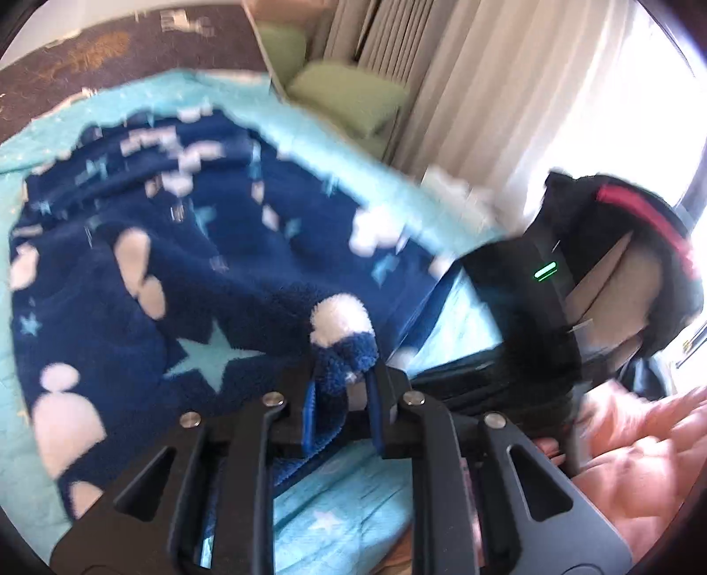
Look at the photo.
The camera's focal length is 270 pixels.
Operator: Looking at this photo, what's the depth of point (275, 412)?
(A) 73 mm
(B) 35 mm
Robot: (A)
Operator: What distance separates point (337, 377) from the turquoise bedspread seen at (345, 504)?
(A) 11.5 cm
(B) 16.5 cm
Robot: (A)
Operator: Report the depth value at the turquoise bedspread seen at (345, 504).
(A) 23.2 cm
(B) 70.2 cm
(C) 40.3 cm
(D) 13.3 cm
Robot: (D)
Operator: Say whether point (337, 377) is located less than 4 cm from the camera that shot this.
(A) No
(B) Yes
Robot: (A)
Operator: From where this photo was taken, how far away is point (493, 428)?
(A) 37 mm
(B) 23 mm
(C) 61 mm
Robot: (C)
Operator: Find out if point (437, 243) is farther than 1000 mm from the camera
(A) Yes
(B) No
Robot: (B)
